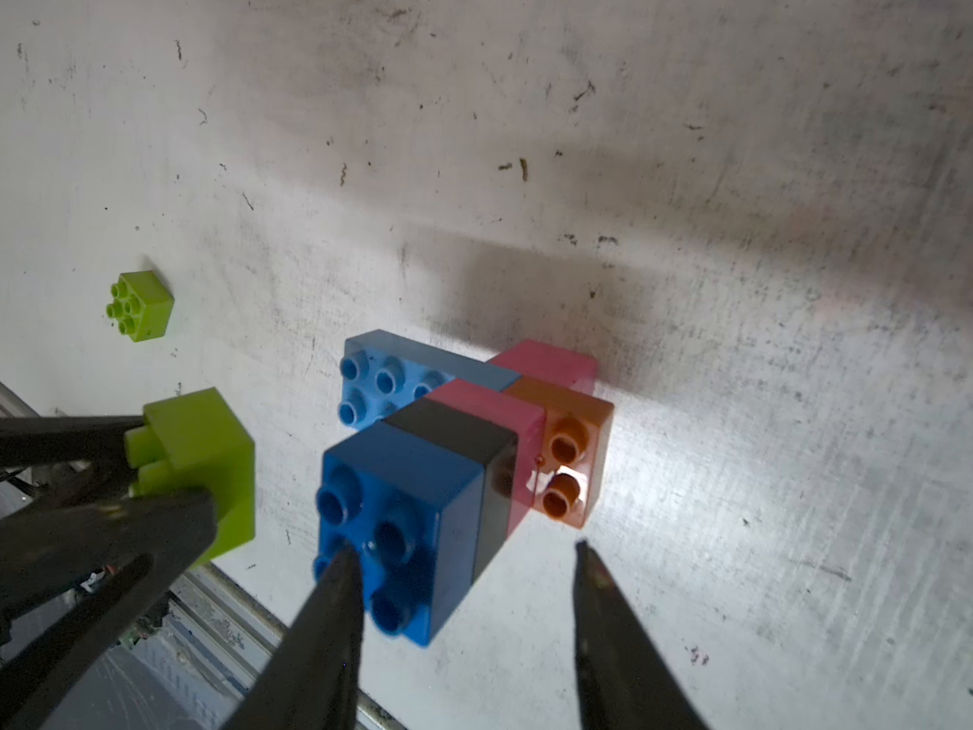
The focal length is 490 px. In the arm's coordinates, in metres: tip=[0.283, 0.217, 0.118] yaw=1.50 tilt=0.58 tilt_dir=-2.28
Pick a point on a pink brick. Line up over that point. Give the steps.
Pink brick: pixel (545, 362)
Where the gripper would land: (554, 468)
Offset right in the image: about -0.017 m
Offset up in the image: about 0.018 m
Image right, in the arm's axes = (cos(yaw), sin(yaw)) = (cos(1.50), sin(1.50)) = (0.071, 0.997)
Image up, in the arm's axes = (-sin(yaw), cos(yaw)) = (-0.997, 0.071)
Move = offset right * image right + offset up * image up = -0.017 * (0.071, 0.997) + 0.018 * (-0.997, 0.071) = (-0.019, -0.016) m
Target = tip + move = (0.283, 0.217) + (-0.019, -0.016) = (0.264, 0.201) m
Length of the move = sqrt((-0.019)^2 + (-0.016)^2) = 0.025 m
Lined up to begin with (within 0.02 m)? 0.025 >= 0.02, so no
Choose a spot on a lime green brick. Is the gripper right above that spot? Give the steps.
Lime green brick: pixel (139, 311)
Where the gripper would land: (554, 468)
Offset right in the image: about -0.286 m
Offset up in the image: about 0.015 m
Image right, in the arm's axes = (cos(yaw), sin(yaw)) = (cos(1.50), sin(1.50)) = (0.071, 0.997)
Image up, in the arm's axes = (-sin(yaw), cos(yaw)) = (-0.997, 0.071)
Move = offset right * image right + offset up * image up = -0.286 * (0.071, 0.997) + 0.015 * (-0.997, 0.071) = (-0.035, -0.284) m
Target = tip + move = (0.283, 0.217) + (-0.035, -0.284) = (0.248, -0.067) m
Length of the move = sqrt((-0.035)^2 + (-0.284)^2) = 0.286 m
Lined up (within 0.02 m)? 0.286 >= 0.02, so no
